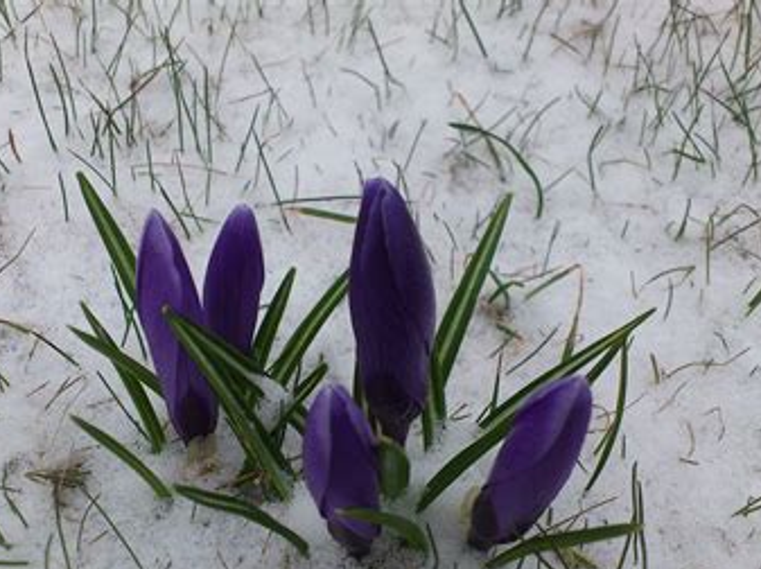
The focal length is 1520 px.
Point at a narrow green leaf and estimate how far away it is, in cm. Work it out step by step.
Pixel: (518, 398)
Opposite edges: (418, 502), (653, 310)
Apparent size = sqrt((653 - 418)^2 + (502 - 310)^2) = 303 px
Actual size: about 5.8 cm
Distance from the camera = focal length * actual size / apparent size = 1520 * 5.8 / 303 = 29.1 cm
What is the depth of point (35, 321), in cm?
33.6
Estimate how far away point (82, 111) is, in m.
0.382
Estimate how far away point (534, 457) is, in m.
0.265
